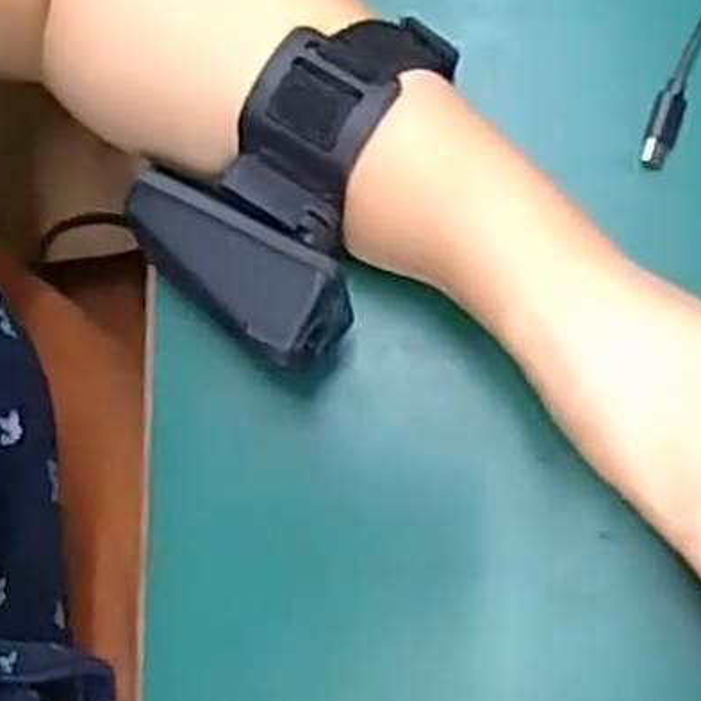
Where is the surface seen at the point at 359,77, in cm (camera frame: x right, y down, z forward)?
(0.2, -7.2, 30.0)

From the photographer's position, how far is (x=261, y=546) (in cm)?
37.6

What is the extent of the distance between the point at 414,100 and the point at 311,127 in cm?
2.9

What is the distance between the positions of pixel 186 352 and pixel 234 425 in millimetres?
28

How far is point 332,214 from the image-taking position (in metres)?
0.317

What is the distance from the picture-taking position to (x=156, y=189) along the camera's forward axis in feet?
1.066

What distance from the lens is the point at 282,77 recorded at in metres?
0.305

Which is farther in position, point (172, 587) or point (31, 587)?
point (172, 587)

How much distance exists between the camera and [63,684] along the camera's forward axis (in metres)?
0.285

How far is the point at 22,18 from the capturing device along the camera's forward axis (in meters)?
0.335

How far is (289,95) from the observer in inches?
11.94

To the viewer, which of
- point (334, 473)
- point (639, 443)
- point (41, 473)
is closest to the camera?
point (639, 443)

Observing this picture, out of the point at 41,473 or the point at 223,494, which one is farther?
the point at 223,494

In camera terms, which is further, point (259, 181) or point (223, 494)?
point (223, 494)

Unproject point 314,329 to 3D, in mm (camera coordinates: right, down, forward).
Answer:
(-10, -6, 310)

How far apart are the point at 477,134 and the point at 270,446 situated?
12.6cm

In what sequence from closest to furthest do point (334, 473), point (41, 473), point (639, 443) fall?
1. point (639, 443)
2. point (41, 473)
3. point (334, 473)

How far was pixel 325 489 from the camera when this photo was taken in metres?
0.370

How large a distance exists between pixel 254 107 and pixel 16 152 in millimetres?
174

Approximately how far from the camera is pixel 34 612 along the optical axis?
29.5 centimetres

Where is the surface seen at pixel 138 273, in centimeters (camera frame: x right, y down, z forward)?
(-9.0, -3.2, 48.3)

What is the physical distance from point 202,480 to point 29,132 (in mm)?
165

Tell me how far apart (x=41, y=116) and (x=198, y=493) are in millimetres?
173
